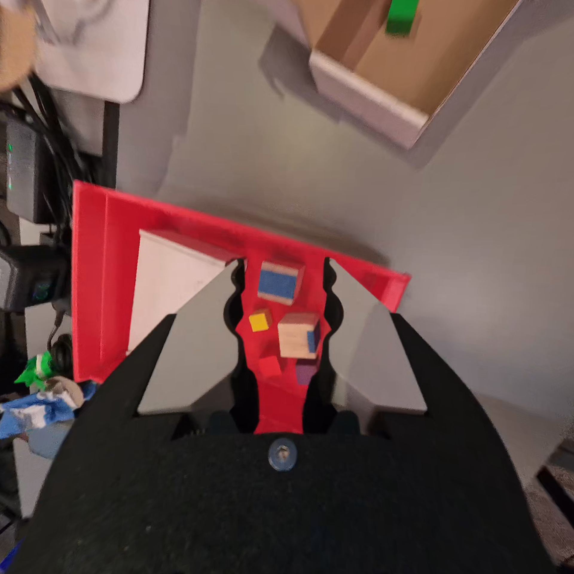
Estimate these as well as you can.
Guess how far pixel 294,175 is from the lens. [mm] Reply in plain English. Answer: The distance between the camera and pixel 294,175 comes out to 259 millimetres.
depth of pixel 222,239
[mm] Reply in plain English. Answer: Pixel 222,239 lies at roughly 293 millimetres from the camera.
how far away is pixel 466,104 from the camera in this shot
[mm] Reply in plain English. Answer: Pixel 466,104 lies at roughly 209 millimetres from the camera.
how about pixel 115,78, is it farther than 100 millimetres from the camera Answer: Yes
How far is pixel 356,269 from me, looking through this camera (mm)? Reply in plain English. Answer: In this image, the depth of pixel 356,269 is roughly 260 millimetres.
